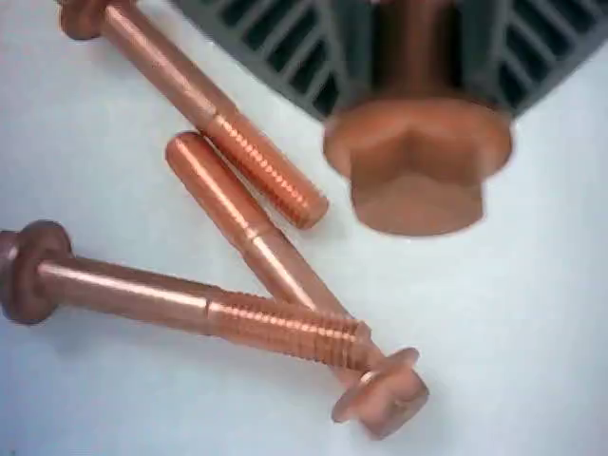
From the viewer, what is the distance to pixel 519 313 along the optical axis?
0.719 feet

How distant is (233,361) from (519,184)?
17.0 cm

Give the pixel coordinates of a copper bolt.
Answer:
[415,162]

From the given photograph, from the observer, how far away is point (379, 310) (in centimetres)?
22.2

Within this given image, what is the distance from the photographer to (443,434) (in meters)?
0.236

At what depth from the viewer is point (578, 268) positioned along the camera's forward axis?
0.212m

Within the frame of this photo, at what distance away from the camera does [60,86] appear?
0.209 m

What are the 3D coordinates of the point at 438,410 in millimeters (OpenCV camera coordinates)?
(73, 99, 233)

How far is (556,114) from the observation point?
0.196 meters

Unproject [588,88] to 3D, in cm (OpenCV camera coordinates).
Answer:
(12.8, -6.2, 19.2)

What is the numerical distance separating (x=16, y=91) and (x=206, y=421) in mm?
198

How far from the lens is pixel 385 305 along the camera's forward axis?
0.727ft

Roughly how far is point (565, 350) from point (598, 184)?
85 millimetres

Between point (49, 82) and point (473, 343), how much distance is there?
0.249 metres

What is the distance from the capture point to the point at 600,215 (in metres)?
0.204
